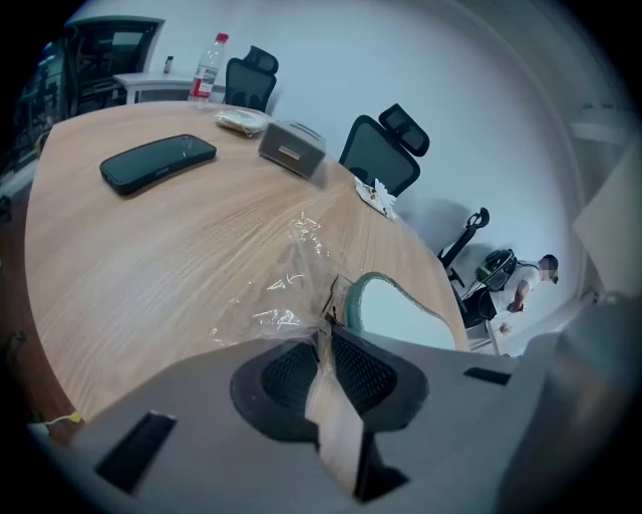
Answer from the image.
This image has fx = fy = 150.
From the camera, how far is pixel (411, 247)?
Around 45.8 cm.
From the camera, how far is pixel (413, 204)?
Around 125.0 cm.
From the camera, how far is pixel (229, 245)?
Around 12.5 cm.
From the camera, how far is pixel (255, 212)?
Around 16.6 cm.
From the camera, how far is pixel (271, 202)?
Around 19.3 cm.
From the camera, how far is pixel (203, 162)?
Around 16.1 cm.
